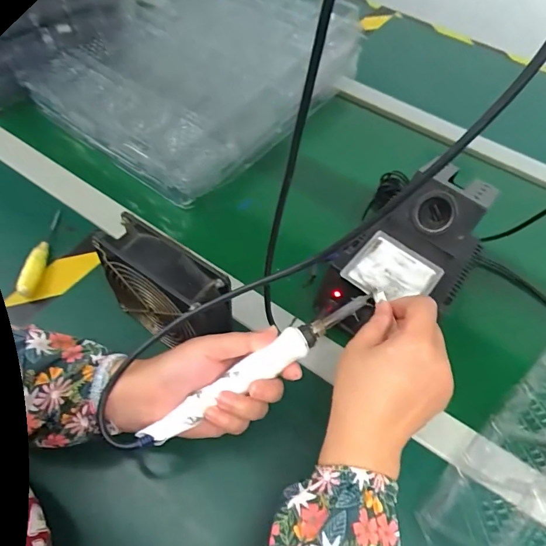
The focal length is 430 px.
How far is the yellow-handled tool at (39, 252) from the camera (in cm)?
49.1
